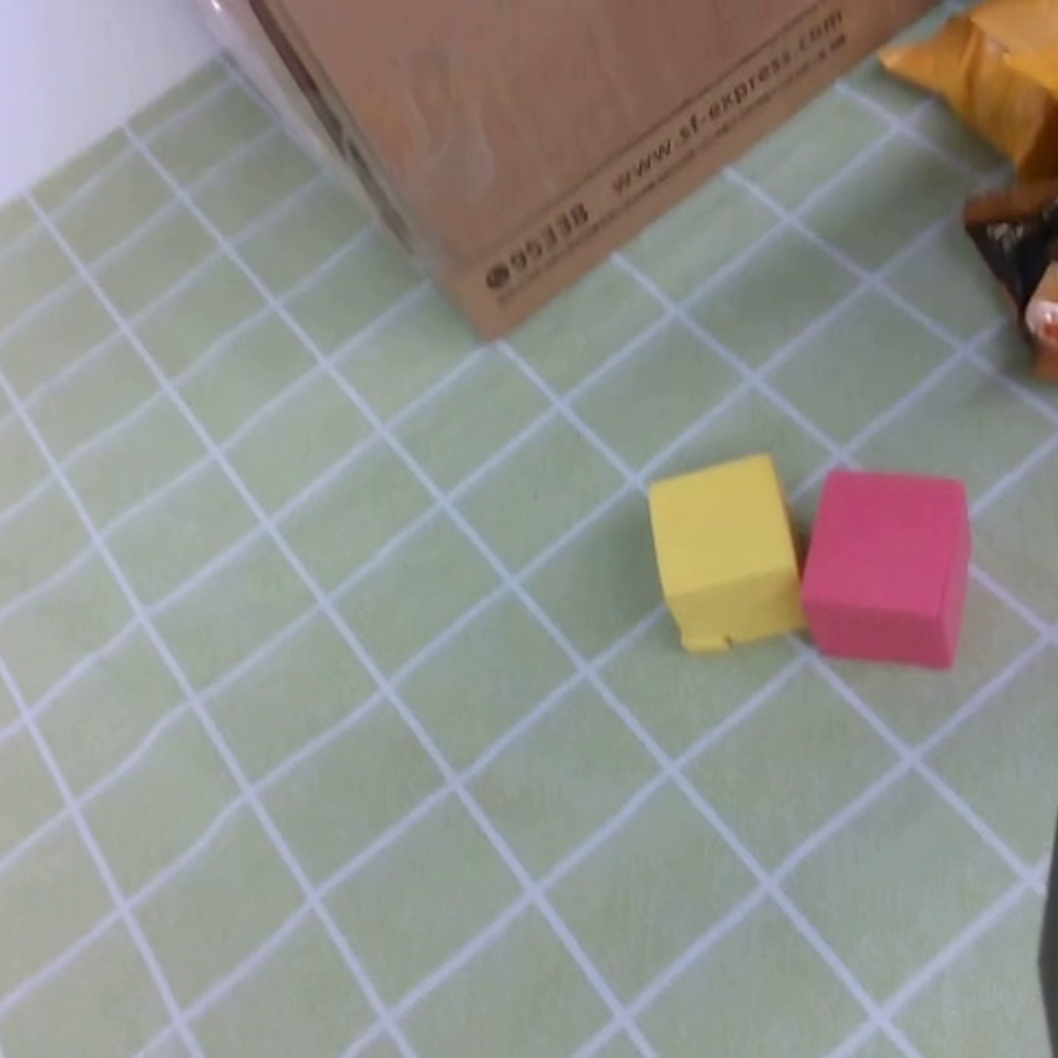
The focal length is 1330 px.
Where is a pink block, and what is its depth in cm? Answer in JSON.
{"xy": [889, 549], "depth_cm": 32.9}
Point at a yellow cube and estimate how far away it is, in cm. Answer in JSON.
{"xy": [728, 560], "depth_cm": 34.2}
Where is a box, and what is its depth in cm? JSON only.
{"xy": [516, 133], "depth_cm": 38.3}
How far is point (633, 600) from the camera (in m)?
0.385
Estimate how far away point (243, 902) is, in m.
0.373
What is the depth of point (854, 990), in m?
0.318
